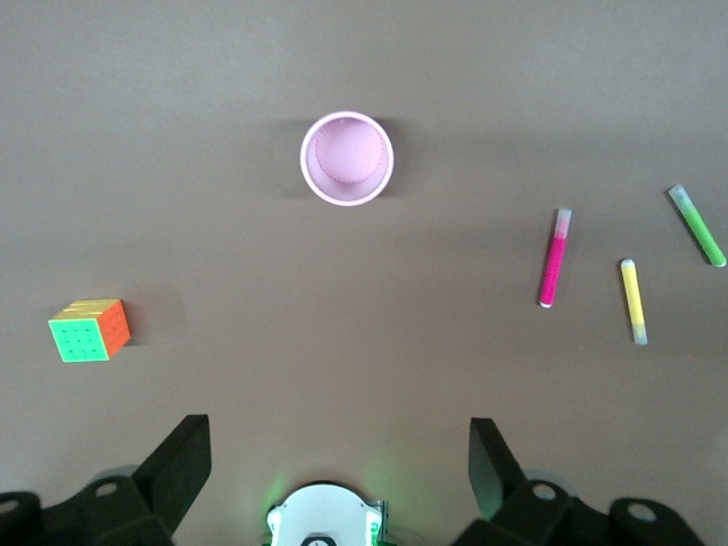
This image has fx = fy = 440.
1. Along the gripper's pointing direction, would the pink cup at <347, 159> lie beyond a 28 cm advance?
[A] No [B] Yes
[B] Yes
2. As seen by the hand camera, should the hand move up or down to line up on the pink cup at <347, 159>?
[A] up [B] down
[A] up
